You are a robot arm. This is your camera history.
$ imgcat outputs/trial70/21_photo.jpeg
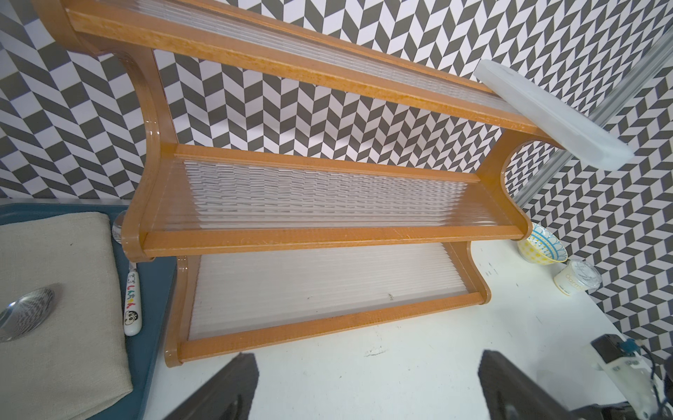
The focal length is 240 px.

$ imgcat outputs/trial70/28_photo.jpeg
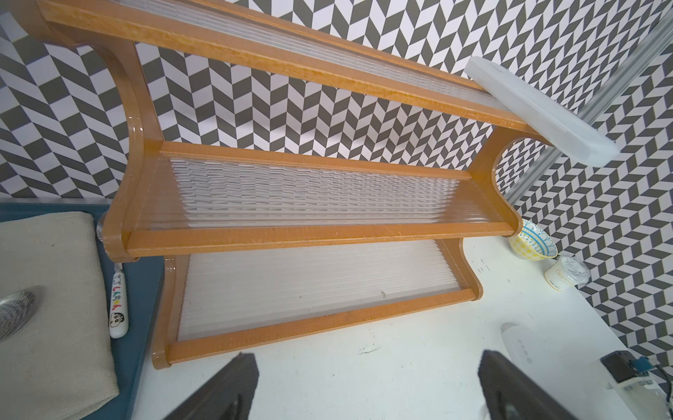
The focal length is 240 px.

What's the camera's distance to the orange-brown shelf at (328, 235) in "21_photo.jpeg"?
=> 251 millimeters.
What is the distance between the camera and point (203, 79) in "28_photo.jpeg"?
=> 314 millimeters.
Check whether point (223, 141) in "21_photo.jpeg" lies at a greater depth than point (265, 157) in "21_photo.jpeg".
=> Yes.
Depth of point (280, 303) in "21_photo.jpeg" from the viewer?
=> 350 millimeters.
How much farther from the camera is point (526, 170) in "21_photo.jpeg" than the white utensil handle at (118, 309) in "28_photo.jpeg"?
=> 424 millimeters.
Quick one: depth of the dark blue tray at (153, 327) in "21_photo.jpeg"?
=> 286 millimeters.
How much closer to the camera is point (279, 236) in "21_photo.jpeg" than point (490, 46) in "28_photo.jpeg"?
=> 180 millimeters.
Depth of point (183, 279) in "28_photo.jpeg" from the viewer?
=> 312 millimeters.
